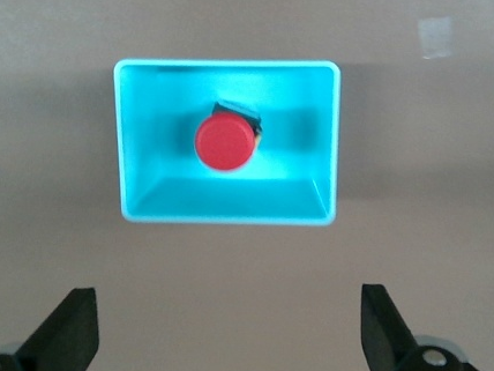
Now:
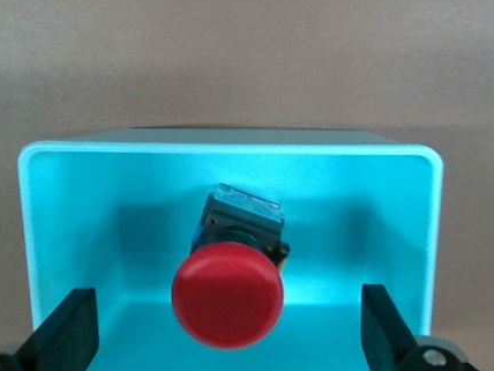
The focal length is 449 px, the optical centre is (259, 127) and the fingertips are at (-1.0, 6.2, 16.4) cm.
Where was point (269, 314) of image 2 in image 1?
[246, 151]
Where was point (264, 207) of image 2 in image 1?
[249, 112]
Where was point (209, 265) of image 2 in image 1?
[215, 124]
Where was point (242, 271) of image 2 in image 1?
[233, 127]
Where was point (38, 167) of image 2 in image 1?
[124, 74]
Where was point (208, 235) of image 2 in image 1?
[215, 115]
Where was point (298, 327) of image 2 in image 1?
[270, 189]
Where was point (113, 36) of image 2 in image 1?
[156, 7]
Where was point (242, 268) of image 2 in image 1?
[233, 126]
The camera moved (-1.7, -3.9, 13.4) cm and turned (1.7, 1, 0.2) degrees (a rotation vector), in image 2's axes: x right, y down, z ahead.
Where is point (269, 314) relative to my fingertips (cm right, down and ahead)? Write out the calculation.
Match in image 1: (246, 151)
Lens distortion: small
Without the rotation = (246, 151) rotated by (-1.7, -1, -0.2) degrees = (238, 164)
Shift in y = 164 - 314 = -150 px
Pixels from centre = 164 - 127 = 37 px
Depth = (focal length * move down - pixels from centre * move ahead) / shift = (449 * (-3.9) - 37 * 13.4) / (-150) = (-1751.1 - 495.8) / (-150) = -2246.9 / (-150) = 15.0 cm
Right of the camera = (x - centre x) * depth / focal length = (269 - 259) * 15.0 / 449 = 0.3 cm
Down from the camera = (y - centre y) * depth / focal length = (314 - 127) * 15.0 / 449 = 6.2 cm
Offset = (right, down, depth) - fingertips = (0.3, 6.2, 15.0) - (-1.0, 6.2, 16.4) = (1.3, 0.0, -1.4) cm
If I closed now, would that point be between the fingertips? yes
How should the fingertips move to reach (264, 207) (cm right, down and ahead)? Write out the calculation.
Match in image 1: (249, 112)
Lens distortion: small
Without the rotation = (249, 112) rotated by (-1.7, -1, -0.2) degrees = (241, 125)
Shift in y = 125 - 207 = -82 px
Pixels from centre = 125 - 127 = -2 px
Depth = (focal length * move down - pixels from centre * move ahead) / shift = (449 * (-3.9) - (-2) * 13.4) / (-82) = (-1751.1 - (-26.8)) / (-82) = -1724.3 / (-82) = 21.0 cm
Right of the camera = (x - centre x) * depth / focal length = (264 - 259) * 21.0 / 449 = 0.2 cm
Down from the camera = (y - centre y) * depth / focal length = (207 - 127) * 21.0 / 449 = 3.7 cm
Offset = (right, down, depth) - fingertips = (0.2, 3.7, 21.0) - (-1.0, 6.2, 16.4) = (1.2, -2.5, 4.6) cm
If I closed now, would that point be between the fingertips? no
